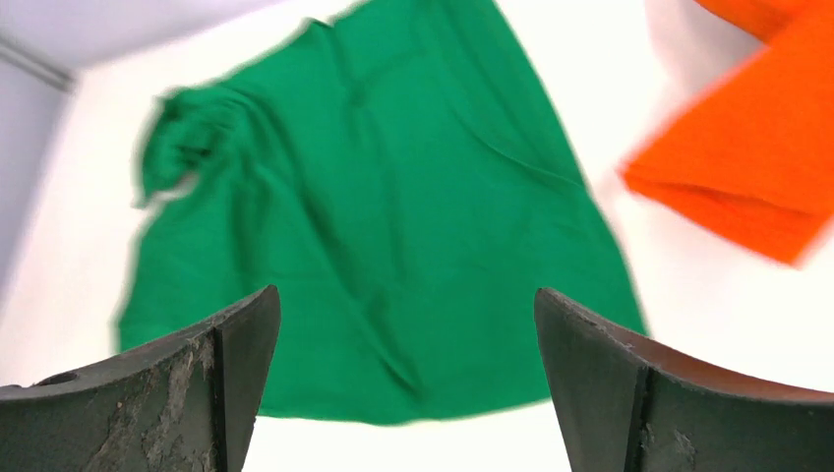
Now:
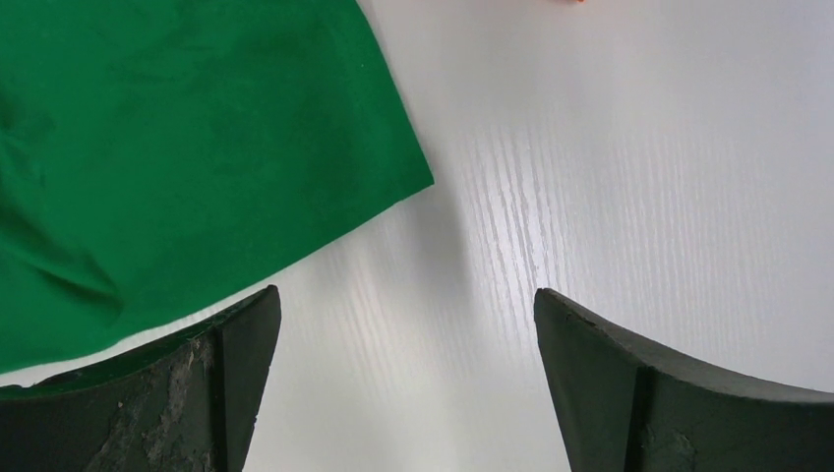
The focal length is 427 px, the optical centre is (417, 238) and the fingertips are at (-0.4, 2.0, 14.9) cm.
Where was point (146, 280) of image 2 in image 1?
[441, 386]
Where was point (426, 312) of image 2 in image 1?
out of view
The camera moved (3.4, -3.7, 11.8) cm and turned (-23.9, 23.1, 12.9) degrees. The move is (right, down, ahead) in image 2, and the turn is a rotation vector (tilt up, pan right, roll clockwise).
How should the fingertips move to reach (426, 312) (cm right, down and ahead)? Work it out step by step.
Same point in image 1: out of view, so can't triangulate
Depth ~ 22.7 cm
Right of the camera = (x - centre x) * depth / focal length = (426 - 417) * 22.7 / 427 = 0.5 cm
Down from the camera = (y - centre y) * depth / focal length = (312 - 238) * 22.7 / 427 = 3.9 cm
From the fingertips = (right, down, depth) - fingertips = (0.5, 3.9, 22.7) - (-0.4, 2.0, 14.9) = (0.9, 1.9, 7.8) cm
Is that point where the fingertips would close? no
